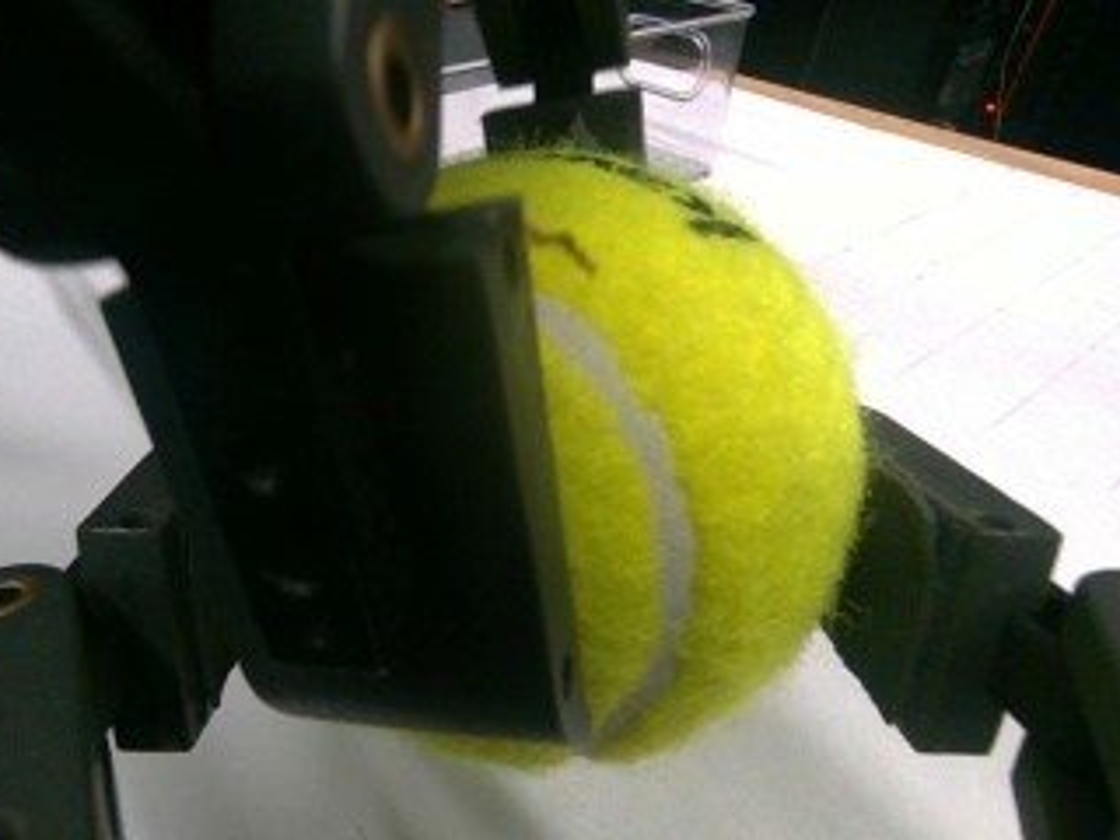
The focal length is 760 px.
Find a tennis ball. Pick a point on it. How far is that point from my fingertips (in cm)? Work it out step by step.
Where the fingertips would meet: pixel (523, 478), depth ≈ 11.2 cm
Tennis ball: pixel (705, 414), depth ≈ 5.0 cm
Ahead = object depth − fingertip depth = 5.0 − 11.2 = -6.2 cm
Right of the fingertips ≈ 0.7 cm
Down from the fingertips ≈ -0.9 cm
Distance = √(ahead² + right² + down²) = √((-6.2)² + 0.7² + (-0.9)²) = 6.3 cm
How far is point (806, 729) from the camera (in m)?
0.144
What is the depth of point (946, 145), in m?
0.408
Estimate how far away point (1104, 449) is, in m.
0.207
